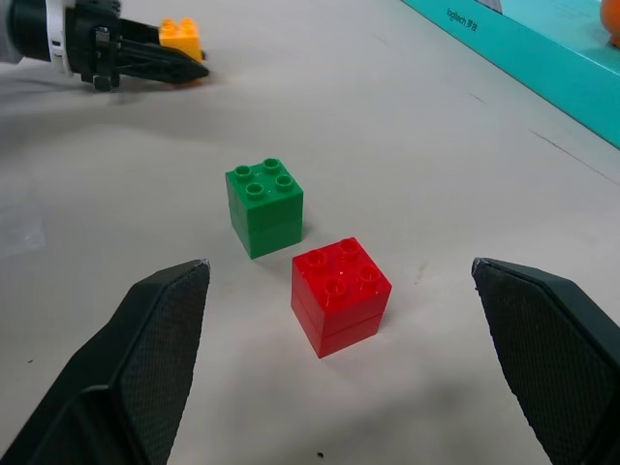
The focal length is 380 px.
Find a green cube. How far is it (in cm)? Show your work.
Location: (265, 198)
Edge pixels: (256, 165), (278, 249)
Span in the image = √((278 − 256)² + (249 − 165)²) = 87 px
Real span ≈ 4.5 cm
Depth = focal length × real span ÷ span in the image = 380 × 4.5 ÷ 87 = 19.7 cm
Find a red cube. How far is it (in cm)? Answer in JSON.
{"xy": [341, 291], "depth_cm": 14.6}
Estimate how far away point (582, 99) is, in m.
0.304
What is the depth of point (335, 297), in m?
0.142
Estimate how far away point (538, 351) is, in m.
0.075
